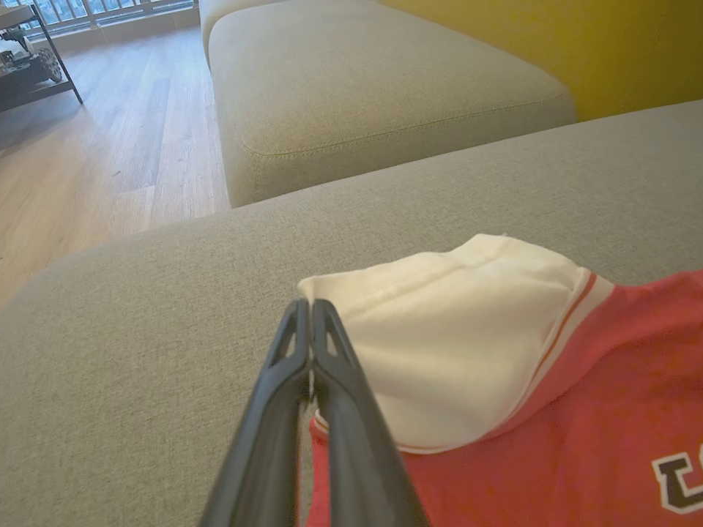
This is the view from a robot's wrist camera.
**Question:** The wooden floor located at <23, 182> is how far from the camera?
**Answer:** 44.4 inches

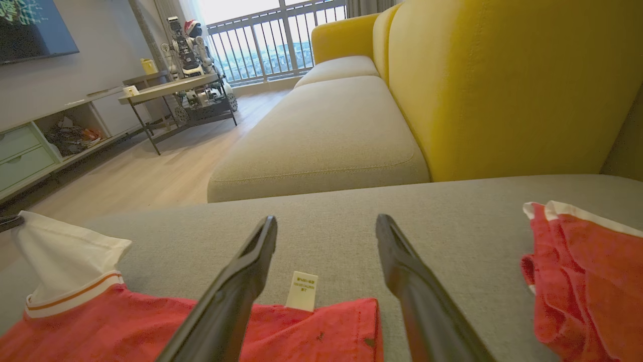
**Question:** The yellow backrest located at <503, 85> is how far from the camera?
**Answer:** 15.7 inches

